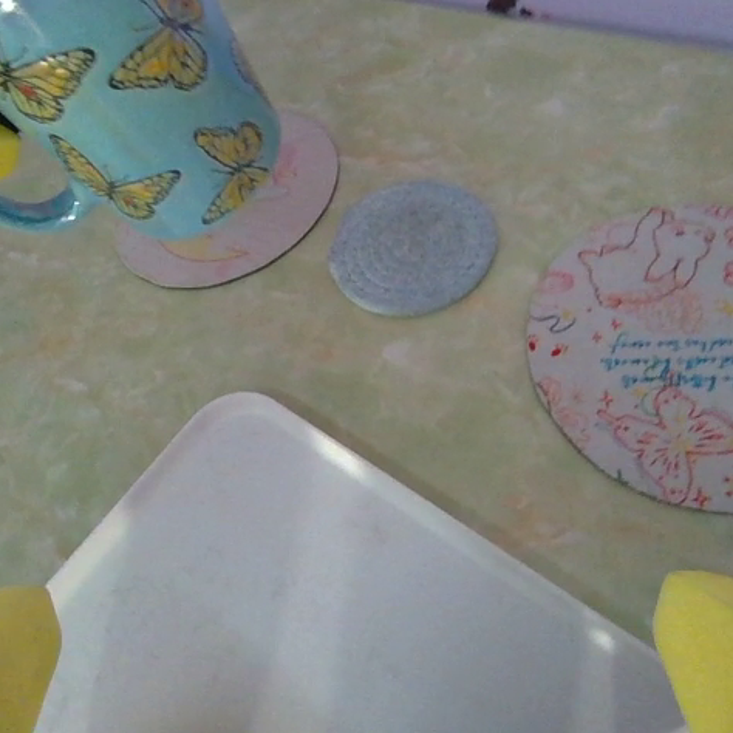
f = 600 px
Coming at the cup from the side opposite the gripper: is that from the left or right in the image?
left

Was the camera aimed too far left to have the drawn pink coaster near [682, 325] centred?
yes

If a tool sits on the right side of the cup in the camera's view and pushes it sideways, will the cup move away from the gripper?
yes

